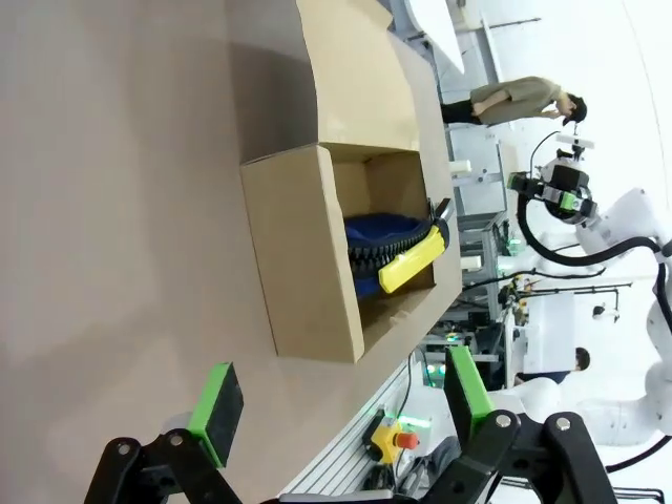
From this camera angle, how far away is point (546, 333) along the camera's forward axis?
2330 mm

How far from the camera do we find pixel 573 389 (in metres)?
2.815

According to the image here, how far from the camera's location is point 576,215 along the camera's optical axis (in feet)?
1.799

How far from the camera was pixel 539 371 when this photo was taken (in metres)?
2.228

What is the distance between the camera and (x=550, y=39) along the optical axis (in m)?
2.850

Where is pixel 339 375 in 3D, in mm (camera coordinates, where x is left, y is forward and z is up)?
(-4, 445, -142)

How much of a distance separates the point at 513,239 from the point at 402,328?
8.710ft

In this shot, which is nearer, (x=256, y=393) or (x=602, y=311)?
(x=256, y=393)

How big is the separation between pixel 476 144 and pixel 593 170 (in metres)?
1.254

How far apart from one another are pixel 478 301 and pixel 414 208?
219.3 centimetres

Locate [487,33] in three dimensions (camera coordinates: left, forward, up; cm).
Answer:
(-129.8, 270.5, 193.0)

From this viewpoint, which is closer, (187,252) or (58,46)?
(58,46)

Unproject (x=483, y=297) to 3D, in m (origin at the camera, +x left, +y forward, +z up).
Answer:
(-0.997, 2.452, -0.270)

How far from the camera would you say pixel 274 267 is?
32.5 cm

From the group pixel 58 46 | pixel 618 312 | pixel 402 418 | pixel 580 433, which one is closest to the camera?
pixel 580 433

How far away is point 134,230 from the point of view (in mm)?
231

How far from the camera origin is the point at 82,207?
198 millimetres

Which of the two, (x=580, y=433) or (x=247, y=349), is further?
(x=247, y=349)

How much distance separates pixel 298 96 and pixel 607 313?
294.8 cm

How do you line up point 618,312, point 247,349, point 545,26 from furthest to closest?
point 545,26 → point 618,312 → point 247,349

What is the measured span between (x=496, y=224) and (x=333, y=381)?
2407 millimetres

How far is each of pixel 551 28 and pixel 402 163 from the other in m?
3.709

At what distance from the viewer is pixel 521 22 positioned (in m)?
2.949
